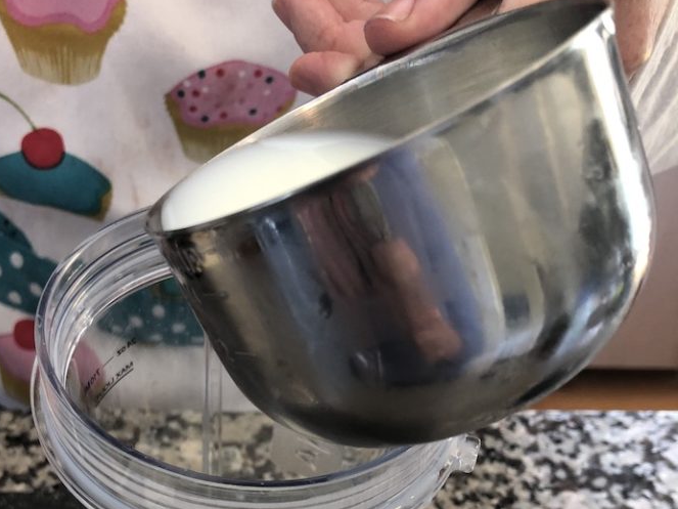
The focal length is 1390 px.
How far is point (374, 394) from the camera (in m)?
0.273
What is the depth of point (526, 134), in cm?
25.4
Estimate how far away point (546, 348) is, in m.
0.269
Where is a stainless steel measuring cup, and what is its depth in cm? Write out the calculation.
Position in the image: (437, 239)
Edge pixels: (244, 389), (626, 87)
Span in pixels = sqrt((626 - 244)^2 + (389 - 87)^2) = 487 px
Real span ≈ 9.2 cm
Distance = focal length * real span / span in pixels = 1390 * 9.2 / 487 = 26.3 cm
